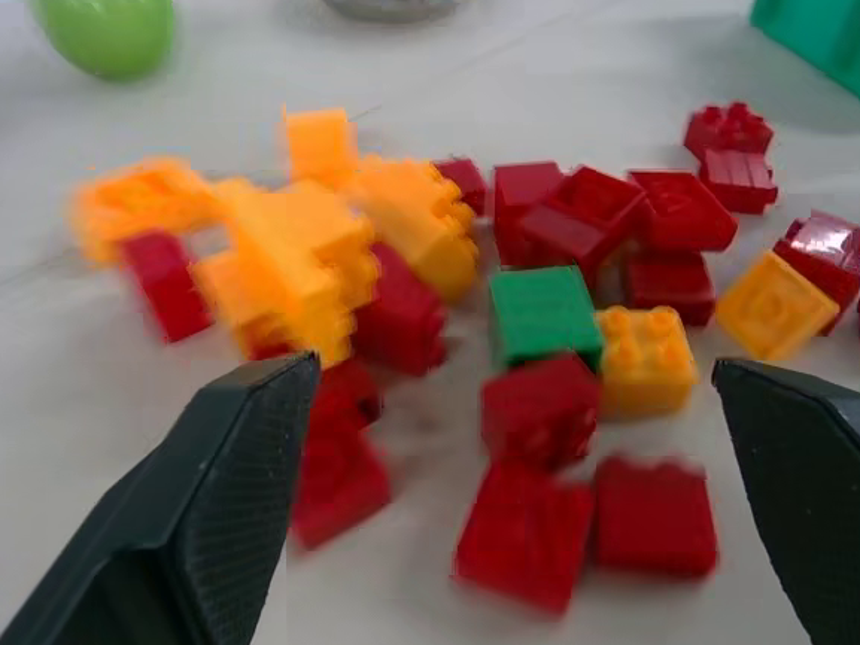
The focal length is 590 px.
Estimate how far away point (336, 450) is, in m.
0.174
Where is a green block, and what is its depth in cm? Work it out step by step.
Pixel: (543, 316)
Endpoints: (491, 318), (596, 318)
Span in pixels = 596 - 491 = 105 px
Physical span ≈ 3.5 cm
Distance = focal length × physical span / span in pixels = 590 × 3.5 / 105 = 19.7 cm
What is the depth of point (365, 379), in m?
0.192
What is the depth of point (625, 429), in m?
0.193
